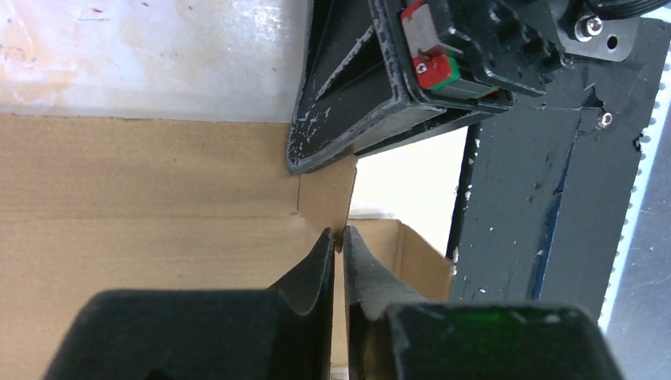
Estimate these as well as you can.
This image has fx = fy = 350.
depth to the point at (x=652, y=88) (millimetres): 202
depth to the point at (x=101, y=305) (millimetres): 34
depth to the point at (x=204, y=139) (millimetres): 160
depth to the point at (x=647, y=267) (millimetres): 231
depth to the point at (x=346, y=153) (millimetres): 127
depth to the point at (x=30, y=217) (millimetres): 150
